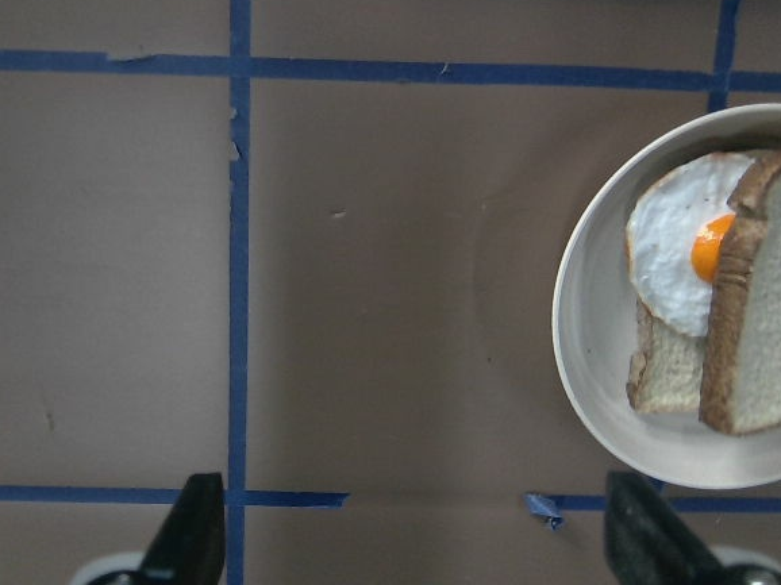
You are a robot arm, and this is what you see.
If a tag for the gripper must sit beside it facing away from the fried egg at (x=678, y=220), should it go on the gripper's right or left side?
left
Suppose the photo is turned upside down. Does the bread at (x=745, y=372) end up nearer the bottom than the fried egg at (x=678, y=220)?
no
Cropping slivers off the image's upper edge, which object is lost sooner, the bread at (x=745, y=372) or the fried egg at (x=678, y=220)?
the fried egg
